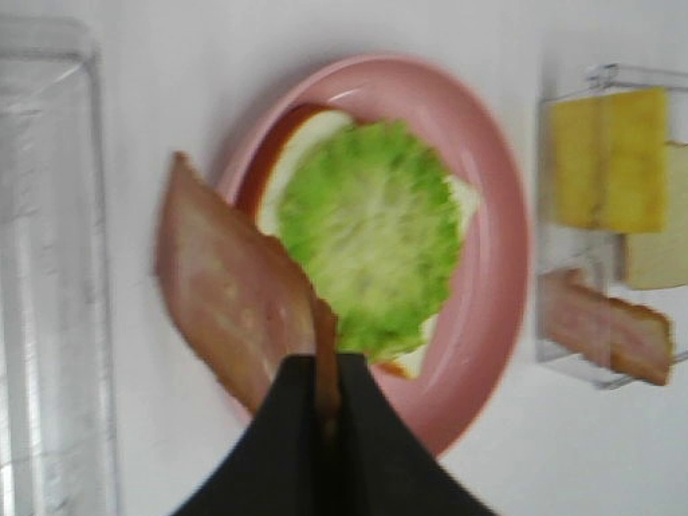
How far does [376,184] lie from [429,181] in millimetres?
36

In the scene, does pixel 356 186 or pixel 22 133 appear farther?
pixel 356 186

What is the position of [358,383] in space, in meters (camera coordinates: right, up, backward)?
(0.002, -0.020, -0.104)

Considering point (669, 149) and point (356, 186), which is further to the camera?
point (669, 149)

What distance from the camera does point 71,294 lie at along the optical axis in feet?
0.863

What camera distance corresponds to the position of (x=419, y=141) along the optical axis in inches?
13.32

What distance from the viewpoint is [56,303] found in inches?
10.22

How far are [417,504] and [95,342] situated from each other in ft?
0.743

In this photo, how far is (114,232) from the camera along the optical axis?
10.76 inches

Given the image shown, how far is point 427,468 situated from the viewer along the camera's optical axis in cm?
8.2

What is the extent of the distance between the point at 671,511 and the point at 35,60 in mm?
608

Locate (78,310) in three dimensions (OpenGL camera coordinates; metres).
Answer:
(-0.107, -0.021, -0.266)

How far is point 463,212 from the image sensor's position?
0.368 metres

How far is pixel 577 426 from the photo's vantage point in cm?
49.6

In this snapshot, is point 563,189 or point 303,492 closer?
point 303,492

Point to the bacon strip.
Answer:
[234,286]

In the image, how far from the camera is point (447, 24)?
38.6 cm

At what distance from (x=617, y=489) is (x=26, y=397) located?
0.454 meters
